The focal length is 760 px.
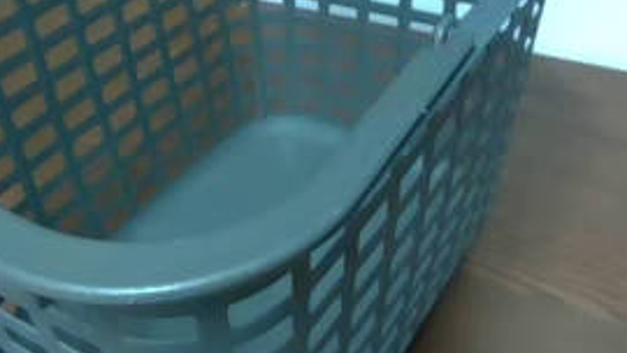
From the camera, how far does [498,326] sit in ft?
1.767

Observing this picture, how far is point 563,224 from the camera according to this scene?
24.28 inches

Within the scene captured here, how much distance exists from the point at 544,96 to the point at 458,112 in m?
0.441

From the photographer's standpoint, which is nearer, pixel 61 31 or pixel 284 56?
pixel 61 31

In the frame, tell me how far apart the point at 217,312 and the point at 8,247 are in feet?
0.211

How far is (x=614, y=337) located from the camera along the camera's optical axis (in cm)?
52.6

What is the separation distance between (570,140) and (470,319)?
243 millimetres

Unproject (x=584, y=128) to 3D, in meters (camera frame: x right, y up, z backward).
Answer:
(0.251, 0.045, -0.715)

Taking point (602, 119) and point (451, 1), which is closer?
point (451, 1)

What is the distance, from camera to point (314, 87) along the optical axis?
0.671 metres

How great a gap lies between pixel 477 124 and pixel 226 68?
300 mm

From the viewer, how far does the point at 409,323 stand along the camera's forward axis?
1.467ft

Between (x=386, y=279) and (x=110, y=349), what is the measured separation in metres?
0.148

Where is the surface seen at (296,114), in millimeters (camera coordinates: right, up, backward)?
(-17, 57, -694)

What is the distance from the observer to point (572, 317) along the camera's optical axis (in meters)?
0.541

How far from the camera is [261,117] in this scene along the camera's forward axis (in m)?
0.696

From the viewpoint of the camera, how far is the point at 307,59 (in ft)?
2.153

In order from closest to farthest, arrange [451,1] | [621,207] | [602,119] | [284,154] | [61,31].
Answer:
[61,31], [451,1], [621,207], [284,154], [602,119]

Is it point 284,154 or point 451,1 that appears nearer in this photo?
point 451,1

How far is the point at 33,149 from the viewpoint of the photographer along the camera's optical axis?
19.39 inches

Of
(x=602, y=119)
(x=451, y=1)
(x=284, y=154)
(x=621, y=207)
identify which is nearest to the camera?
(x=451, y=1)

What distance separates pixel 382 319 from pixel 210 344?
0.158 meters

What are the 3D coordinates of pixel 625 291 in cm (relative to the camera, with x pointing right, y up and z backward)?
(22.3, -8.2, -55.9)
